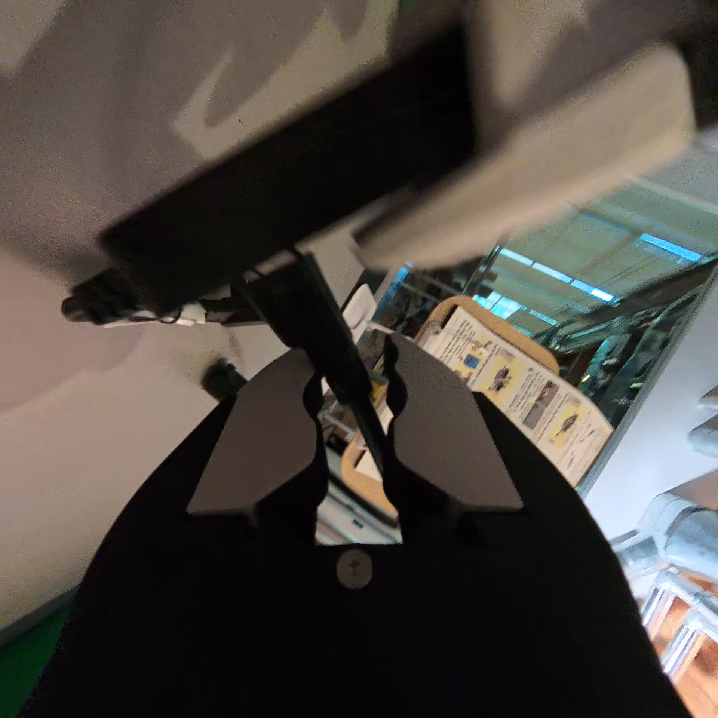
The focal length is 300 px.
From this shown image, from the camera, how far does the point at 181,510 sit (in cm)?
6.3

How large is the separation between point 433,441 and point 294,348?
0.06 meters

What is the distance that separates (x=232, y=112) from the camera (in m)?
0.17

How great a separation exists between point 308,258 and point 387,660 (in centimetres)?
8.7

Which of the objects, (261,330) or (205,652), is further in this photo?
(261,330)

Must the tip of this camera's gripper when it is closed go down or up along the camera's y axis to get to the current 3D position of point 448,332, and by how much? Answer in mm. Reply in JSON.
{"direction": "up", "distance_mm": 32}

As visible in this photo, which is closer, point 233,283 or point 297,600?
point 297,600

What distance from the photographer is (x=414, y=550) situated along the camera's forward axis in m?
0.05

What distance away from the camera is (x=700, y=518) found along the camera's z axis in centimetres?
180.5

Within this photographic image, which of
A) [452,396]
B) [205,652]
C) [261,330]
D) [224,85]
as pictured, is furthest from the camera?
[261,330]

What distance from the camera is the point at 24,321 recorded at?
135mm

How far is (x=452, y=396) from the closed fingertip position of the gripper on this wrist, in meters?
0.06

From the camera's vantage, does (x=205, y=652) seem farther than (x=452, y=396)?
No

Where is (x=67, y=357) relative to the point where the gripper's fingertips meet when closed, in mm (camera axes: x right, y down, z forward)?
(-153, 5, 14)

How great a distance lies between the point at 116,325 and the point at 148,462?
0.511 ft

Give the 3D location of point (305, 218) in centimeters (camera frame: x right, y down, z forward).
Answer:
(-1.3, -3.4, 7.3)

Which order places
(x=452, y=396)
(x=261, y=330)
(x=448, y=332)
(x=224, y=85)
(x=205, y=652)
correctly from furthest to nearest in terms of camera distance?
(x=448, y=332), (x=261, y=330), (x=224, y=85), (x=452, y=396), (x=205, y=652)

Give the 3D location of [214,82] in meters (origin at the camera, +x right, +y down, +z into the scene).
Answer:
(-0.073, -0.139, 0.151)

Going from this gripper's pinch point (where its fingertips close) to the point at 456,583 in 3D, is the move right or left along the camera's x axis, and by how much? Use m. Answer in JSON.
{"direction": "right", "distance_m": 0.017}

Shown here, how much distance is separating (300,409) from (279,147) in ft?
0.22

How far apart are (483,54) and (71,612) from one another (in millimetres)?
114

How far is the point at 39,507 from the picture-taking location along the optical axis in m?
0.19

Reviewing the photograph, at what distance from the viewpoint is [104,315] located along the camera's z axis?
0.12 metres

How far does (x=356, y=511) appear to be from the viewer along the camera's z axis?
164.37 inches

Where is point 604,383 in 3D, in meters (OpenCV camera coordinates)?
(2.883, 0.288, 3.537)

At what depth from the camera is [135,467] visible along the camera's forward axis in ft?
0.82

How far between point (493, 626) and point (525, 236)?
5234mm
